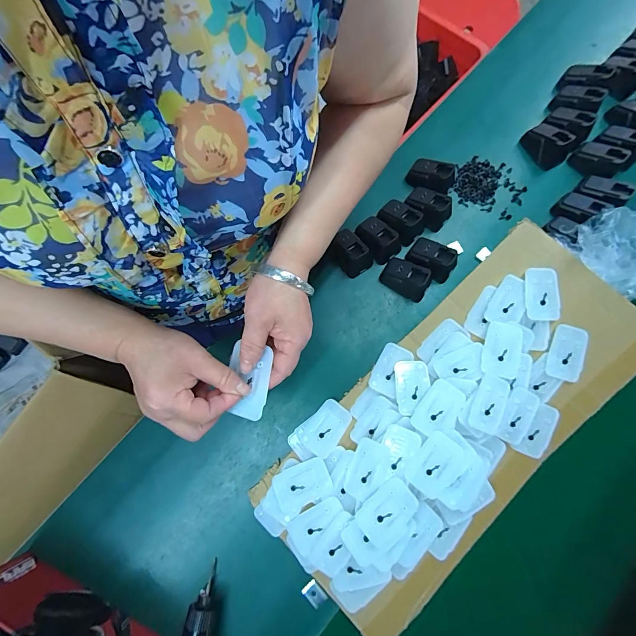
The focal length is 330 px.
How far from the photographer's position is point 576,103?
51.3cm

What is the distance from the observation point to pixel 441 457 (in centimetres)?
39.1

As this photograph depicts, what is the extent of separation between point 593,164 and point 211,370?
61.2 cm

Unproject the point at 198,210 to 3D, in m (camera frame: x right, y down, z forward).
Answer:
(-0.077, -0.070, 0.214)

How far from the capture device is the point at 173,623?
39.8 cm

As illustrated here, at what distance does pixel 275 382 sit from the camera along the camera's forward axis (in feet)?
1.008

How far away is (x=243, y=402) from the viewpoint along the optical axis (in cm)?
31.0

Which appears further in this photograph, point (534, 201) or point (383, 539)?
point (534, 201)

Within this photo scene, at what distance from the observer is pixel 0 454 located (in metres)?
0.399

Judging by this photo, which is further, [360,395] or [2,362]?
[2,362]

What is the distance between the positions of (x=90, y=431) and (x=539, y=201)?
2.448 ft

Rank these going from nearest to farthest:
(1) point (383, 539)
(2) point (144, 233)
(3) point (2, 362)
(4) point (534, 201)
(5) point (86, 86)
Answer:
(5) point (86, 86), (2) point (144, 233), (1) point (383, 539), (4) point (534, 201), (3) point (2, 362)

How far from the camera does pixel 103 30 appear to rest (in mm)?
135

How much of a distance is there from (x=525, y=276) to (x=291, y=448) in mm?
381

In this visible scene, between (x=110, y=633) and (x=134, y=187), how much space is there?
49.4 centimetres

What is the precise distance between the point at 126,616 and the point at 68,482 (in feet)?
0.619

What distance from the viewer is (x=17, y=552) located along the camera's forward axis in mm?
423

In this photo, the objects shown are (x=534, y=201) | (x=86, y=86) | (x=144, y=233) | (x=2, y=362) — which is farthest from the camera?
(x=2, y=362)

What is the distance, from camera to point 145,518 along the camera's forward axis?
43.4cm

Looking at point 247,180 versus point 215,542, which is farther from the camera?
point 215,542

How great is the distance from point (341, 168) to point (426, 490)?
36.3cm

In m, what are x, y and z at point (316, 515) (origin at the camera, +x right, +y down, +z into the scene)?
(-0.002, 0.239, 0.401)

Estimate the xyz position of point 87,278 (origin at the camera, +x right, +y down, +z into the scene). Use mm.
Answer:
(-160, -28, 229)
